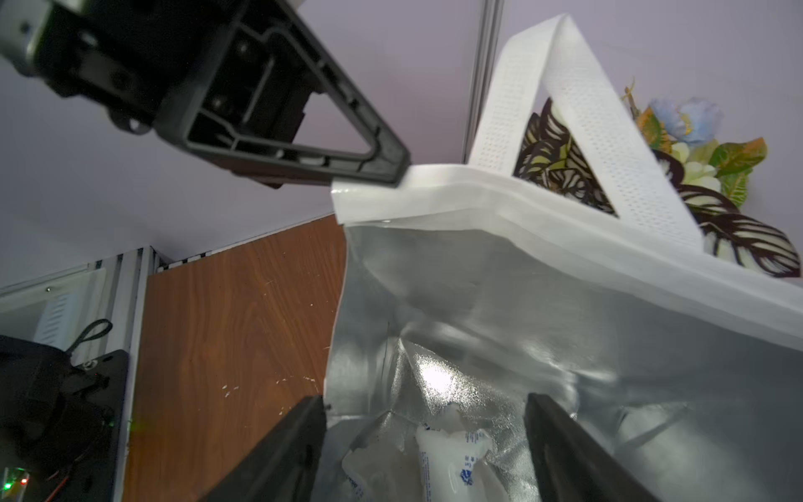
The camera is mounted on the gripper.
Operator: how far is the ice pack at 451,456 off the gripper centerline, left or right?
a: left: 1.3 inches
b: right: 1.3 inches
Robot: b
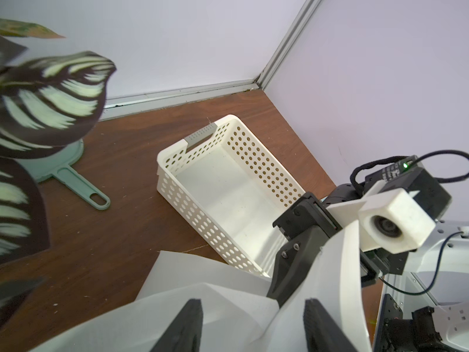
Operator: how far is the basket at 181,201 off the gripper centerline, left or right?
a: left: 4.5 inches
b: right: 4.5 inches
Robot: a
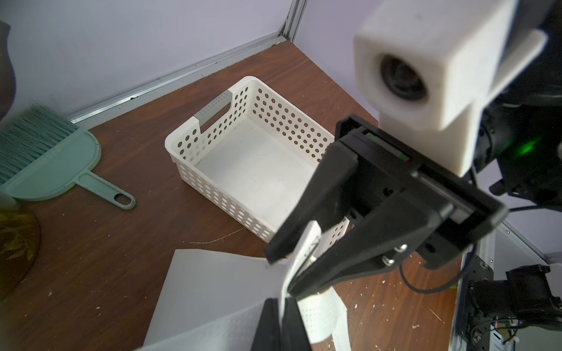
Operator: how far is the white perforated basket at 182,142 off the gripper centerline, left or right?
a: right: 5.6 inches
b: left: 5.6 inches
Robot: b
